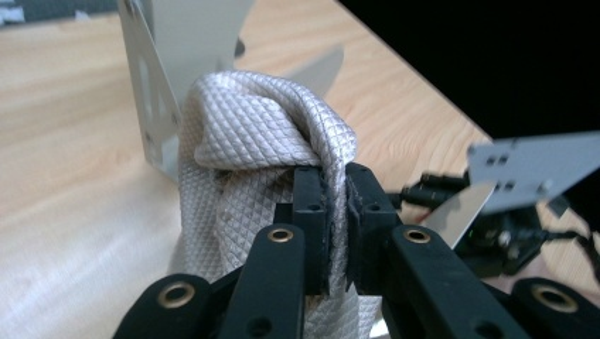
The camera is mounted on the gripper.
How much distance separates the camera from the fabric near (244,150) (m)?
Approx. 0.102 metres.
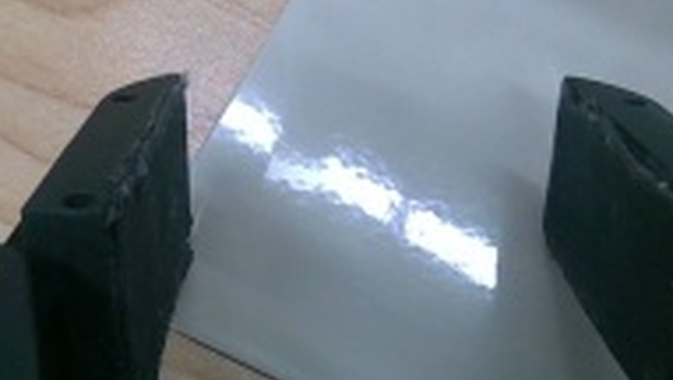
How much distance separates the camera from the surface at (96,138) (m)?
Approx. 0.078 metres.
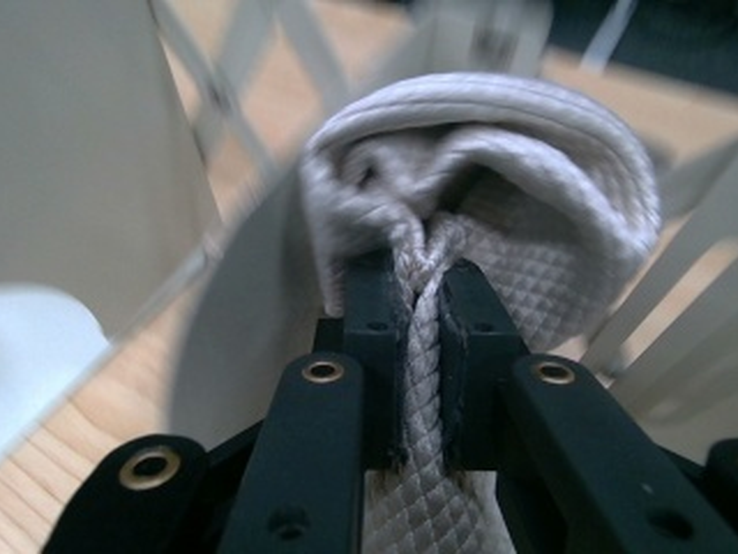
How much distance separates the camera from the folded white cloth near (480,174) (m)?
Approx. 0.106 metres.
